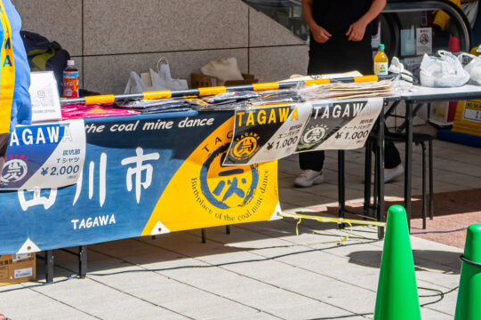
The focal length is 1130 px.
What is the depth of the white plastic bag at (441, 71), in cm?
738.3
